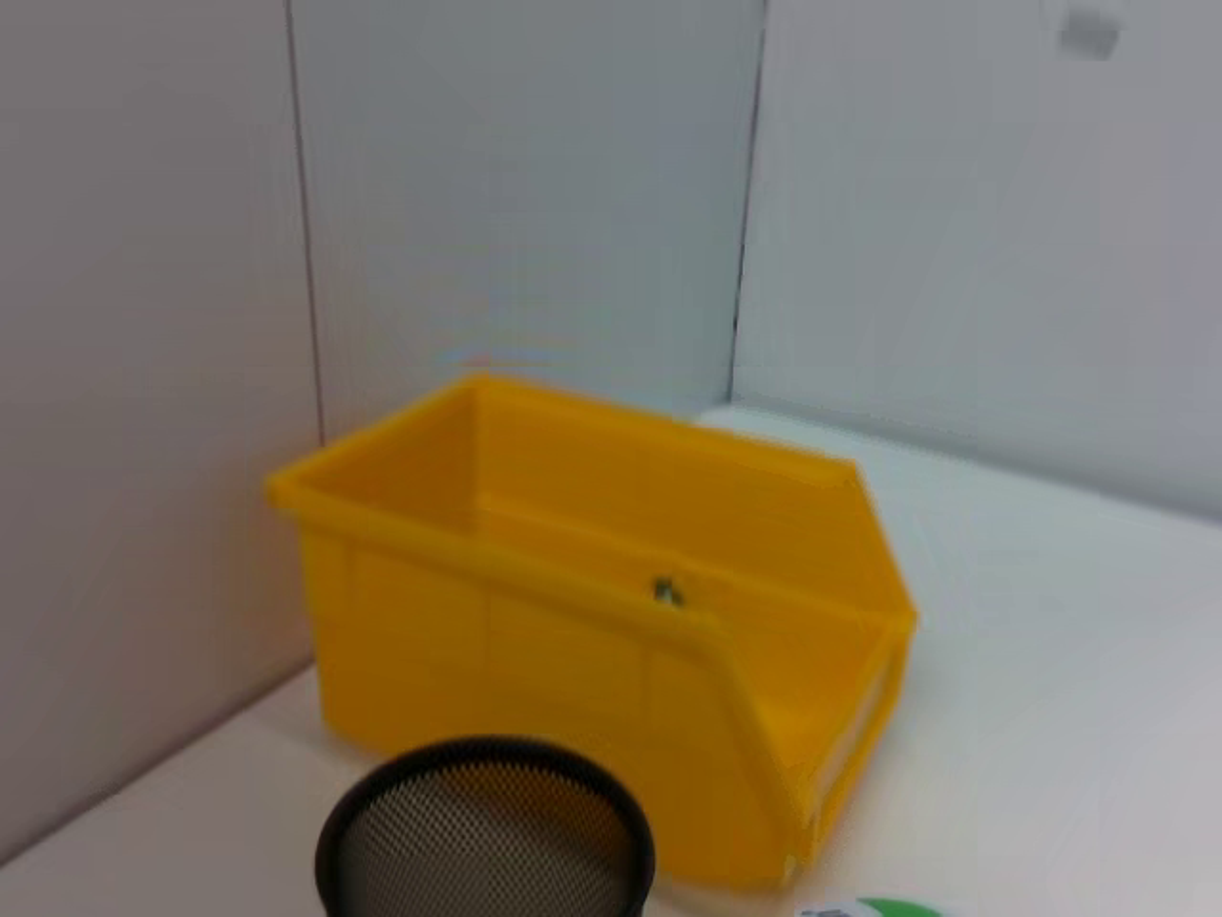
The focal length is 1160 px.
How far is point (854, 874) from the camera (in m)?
0.426
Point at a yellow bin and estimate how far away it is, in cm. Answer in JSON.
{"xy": [611, 633], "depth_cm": 37.5}
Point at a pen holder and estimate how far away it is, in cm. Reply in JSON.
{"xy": [487, 849], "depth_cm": 32.5}
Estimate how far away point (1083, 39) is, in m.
0.662
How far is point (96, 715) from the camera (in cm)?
44.7
